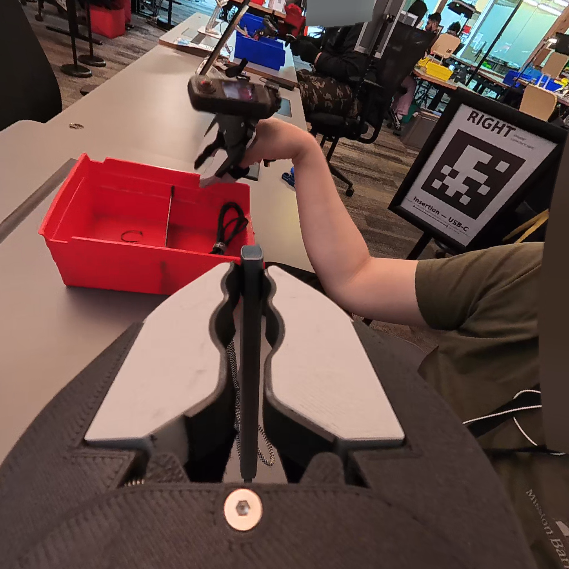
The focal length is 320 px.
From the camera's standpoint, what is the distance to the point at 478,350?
16.56 inches

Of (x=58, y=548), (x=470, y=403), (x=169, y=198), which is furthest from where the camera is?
(x=169, y=198)

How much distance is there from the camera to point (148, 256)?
1.298ft

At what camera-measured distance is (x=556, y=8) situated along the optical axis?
515.4 cm

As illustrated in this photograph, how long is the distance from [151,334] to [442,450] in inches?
2.91

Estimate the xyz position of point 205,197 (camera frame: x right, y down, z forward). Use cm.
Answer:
(-14.6, -15.8, 56.3)

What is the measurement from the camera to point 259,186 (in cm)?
81.5

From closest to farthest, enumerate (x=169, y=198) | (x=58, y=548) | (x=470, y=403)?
(x=58, y=548) < (x=470, y=403) < (x=169, y=198)

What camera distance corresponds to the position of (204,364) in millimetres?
79

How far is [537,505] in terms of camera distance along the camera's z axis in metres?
0.33

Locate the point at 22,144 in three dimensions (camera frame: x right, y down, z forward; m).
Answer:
(-0.552, -0.295, 0.615)

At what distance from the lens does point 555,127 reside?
661 millimetres

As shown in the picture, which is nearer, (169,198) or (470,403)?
(470,403)

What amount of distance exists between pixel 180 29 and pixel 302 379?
243.6 centimetres

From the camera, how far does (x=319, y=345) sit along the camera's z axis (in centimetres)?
8.7

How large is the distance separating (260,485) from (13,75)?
4.009 feet

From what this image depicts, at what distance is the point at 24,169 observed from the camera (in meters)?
0.56

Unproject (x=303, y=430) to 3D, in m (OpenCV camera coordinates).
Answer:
(0.004, 0.031, 0.067)

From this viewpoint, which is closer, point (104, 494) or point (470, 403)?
point (104, 494)

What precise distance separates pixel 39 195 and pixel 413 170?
2.782 ft

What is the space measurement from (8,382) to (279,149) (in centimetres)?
46.6

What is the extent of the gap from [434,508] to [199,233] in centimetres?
58.6
